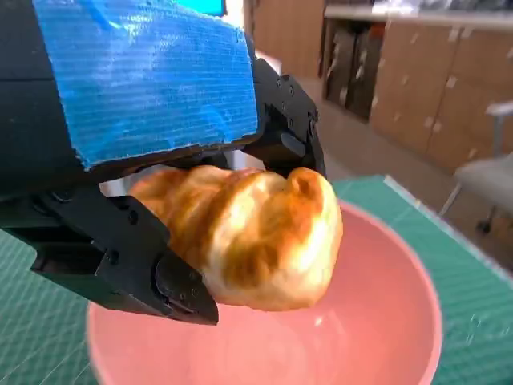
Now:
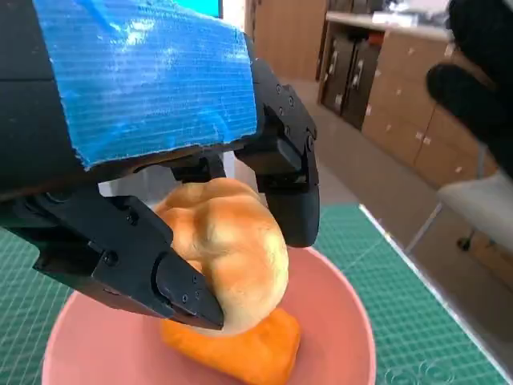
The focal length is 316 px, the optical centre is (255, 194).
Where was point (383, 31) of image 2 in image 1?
[384, 22]
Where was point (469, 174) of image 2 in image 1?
[483, 157]
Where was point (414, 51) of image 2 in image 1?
[417, 39]
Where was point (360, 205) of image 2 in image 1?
[384, 179]
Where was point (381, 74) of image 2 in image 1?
[385, 65]
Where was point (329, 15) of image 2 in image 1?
[327, 12]
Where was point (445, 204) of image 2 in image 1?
[464, 184]
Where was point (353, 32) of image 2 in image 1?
[353, 26]
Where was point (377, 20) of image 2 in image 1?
[376, 11]
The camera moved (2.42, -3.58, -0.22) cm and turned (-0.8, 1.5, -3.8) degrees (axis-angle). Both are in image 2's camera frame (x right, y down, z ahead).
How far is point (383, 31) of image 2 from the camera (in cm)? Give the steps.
Same point in image 1: (384, 22)
Lens distortion: small
Corrected for the turn = (384, 22) rotated by (0.8, -1.5, 3.8) degrees = (387, 27)
Disparity in x = 387 - 383 = 4 px, too small to triangulate
Depth by eye ≈ 245.1 cm
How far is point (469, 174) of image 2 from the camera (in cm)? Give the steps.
Same point in image 1: (483, 157)
Lens distortion: small
Corrected for the turn = (483, 157) rotated by (0.8, -1.5, 3.8) degrees = (473, 168)
Disparity in y = 168 - 174 = -6 px, too small to triangulate
Depth by eye ≈ 177.5 cm
